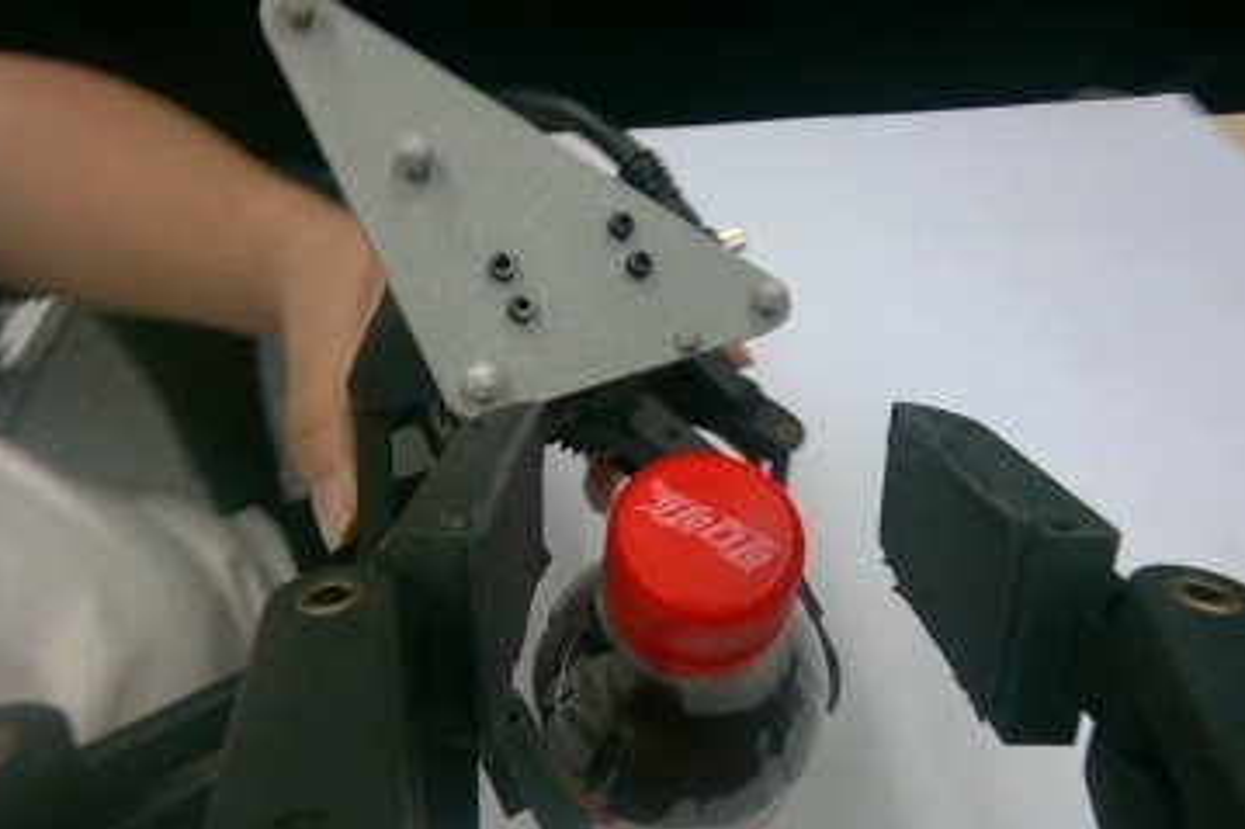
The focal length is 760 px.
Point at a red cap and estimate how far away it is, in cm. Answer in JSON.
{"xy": [702, 563], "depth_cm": 11.3}
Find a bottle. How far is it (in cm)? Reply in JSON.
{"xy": [681, 664], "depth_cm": 11.8}
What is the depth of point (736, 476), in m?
0.123
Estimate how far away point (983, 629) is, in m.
0.077
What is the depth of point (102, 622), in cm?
27.3
